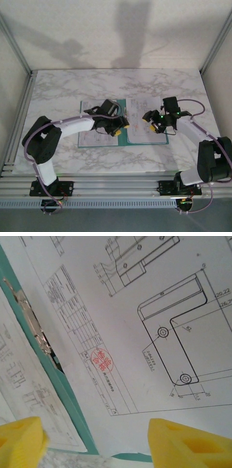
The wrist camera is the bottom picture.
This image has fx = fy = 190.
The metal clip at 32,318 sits 14.3 cm from the gripper's fingertips.
